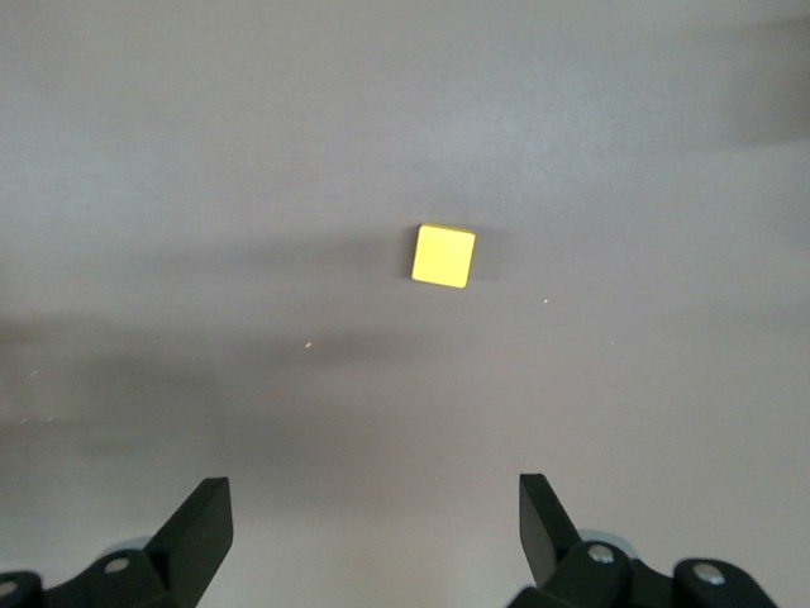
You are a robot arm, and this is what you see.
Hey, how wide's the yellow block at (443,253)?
5.3cm.

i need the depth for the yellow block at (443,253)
44.3cm.

